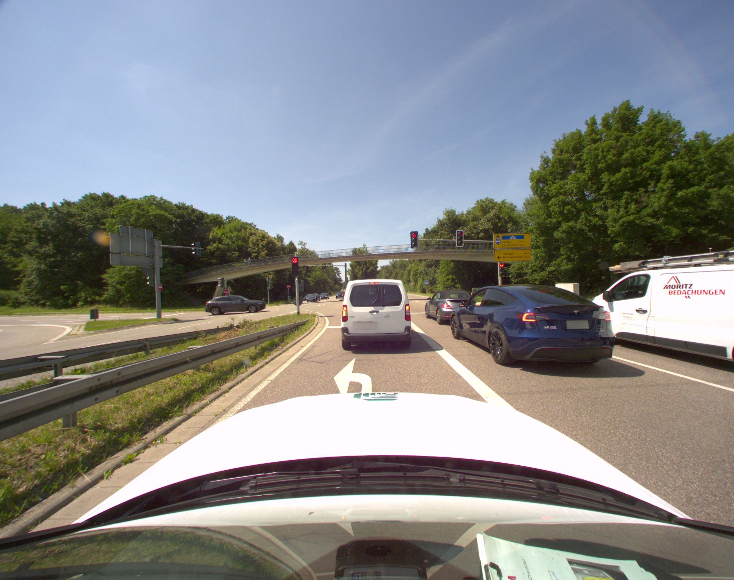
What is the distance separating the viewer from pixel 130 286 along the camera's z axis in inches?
1694

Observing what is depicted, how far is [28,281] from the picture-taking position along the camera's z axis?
45.6m

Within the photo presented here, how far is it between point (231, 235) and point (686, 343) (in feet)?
213

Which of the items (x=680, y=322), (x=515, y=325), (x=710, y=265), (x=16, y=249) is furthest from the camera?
(x=16, y=249)

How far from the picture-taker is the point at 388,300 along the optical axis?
6.75 metres

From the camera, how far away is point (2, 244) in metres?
52.9

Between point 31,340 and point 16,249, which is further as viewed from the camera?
point 16,249

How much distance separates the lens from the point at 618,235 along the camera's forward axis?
18869mm

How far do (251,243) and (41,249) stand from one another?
3167 centimetres

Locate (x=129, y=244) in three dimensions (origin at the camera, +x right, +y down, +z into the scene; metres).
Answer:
(-16.05, -2.87, 18.18)

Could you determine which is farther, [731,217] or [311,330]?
[731,217]

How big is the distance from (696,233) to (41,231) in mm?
80002

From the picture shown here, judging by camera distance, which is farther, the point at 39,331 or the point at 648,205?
the point at 39,331

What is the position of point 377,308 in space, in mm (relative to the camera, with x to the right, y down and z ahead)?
(117, 495, 6716)

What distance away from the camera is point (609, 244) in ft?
65.4

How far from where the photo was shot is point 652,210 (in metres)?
17.1

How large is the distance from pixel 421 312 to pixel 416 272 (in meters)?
54.3

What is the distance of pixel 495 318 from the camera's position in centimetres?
564

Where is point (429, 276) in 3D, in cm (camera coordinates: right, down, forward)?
(1191, -244, 5749)

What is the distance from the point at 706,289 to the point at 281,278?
6234 cm

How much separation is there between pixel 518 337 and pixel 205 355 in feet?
18.0

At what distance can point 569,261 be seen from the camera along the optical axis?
22.8 meters

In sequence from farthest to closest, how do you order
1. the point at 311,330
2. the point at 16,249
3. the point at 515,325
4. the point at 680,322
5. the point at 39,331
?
the point at 16,249
the point at 39,331
the point at 311,330
the point at 680,322
the point at 515,325
